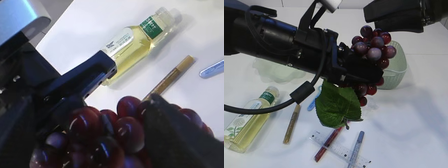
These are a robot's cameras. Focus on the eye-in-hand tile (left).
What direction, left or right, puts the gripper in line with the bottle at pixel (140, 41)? right
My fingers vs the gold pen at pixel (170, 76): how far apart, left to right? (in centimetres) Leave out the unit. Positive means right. 15.6
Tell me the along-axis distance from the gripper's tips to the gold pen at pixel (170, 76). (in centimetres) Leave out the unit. 28.9
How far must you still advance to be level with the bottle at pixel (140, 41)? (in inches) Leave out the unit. 14.2
